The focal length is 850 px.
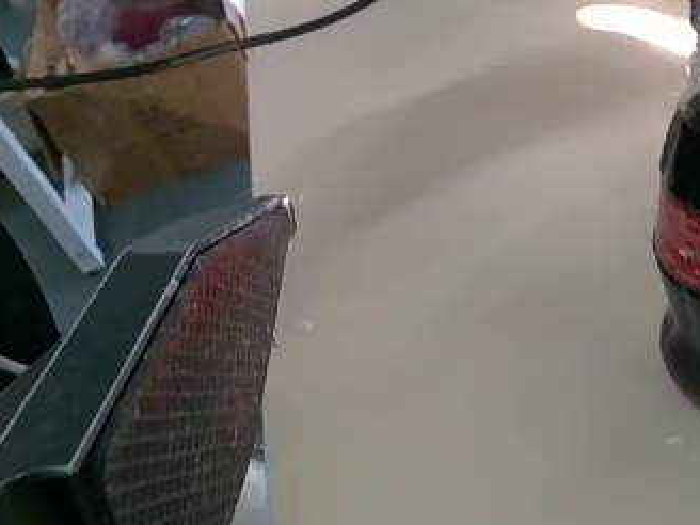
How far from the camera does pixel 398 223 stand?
44.2 centimetres

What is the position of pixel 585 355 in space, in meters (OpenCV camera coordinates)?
(0.101, 0.040, 0.355)

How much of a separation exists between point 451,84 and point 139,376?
472 millimetres

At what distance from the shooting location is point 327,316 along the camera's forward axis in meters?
0.414

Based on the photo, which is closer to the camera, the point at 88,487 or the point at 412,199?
the point at 88,487

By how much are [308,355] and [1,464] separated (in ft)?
1.126

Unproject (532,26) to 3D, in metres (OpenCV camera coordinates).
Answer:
(0.120, -0.155, 0.532)

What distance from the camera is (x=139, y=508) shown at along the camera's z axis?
0.066m

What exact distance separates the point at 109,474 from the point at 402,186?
0.406 metres

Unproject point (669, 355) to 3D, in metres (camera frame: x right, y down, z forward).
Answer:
(0.126, 0.037, 0.324)

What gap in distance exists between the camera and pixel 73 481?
0.194 ft

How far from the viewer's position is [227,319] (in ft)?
0.271

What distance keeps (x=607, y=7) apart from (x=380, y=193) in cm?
20.6

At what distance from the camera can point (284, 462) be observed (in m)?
0.371

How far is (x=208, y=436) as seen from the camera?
3.07 inches

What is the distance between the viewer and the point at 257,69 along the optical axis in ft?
1.929

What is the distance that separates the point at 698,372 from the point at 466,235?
5.71 inches

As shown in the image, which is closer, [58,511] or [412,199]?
[58,511]

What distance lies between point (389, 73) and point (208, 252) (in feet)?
1.567

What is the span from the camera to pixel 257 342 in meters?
0.091
